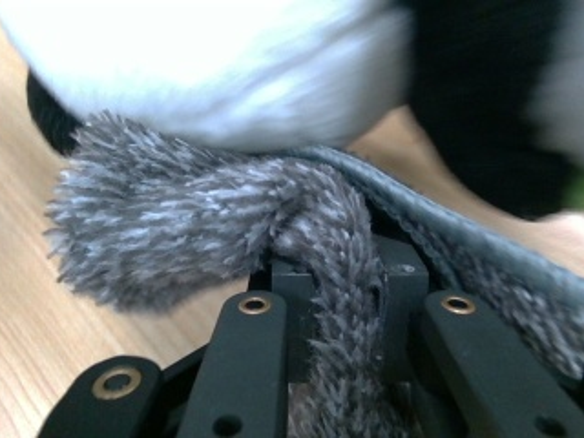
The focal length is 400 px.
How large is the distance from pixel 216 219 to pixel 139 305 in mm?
31

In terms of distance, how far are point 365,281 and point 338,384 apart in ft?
0.07

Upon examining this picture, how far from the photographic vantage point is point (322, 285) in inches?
3.10

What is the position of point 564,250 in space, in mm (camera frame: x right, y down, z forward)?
(118, 14, 168)

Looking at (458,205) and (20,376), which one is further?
(458,205)

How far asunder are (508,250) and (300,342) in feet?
0.15

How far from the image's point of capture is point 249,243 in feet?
0.27

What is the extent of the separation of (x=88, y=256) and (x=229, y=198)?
0.110ft

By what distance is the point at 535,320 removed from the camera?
0.08m

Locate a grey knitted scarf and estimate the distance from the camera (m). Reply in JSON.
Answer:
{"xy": [216, 219], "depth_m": 0.082}

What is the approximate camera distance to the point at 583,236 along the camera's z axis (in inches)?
6.71

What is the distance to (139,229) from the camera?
0.275ft

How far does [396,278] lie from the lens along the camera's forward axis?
0.07 meters

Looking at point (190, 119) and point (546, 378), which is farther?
point (190, 119)

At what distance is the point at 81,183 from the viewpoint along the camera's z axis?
0.09 m

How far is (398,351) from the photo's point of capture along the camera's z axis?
0.08 metres

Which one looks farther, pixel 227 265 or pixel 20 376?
pixel 20 376

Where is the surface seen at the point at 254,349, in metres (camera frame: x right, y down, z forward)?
(-0.006, 0.020, 0.061)
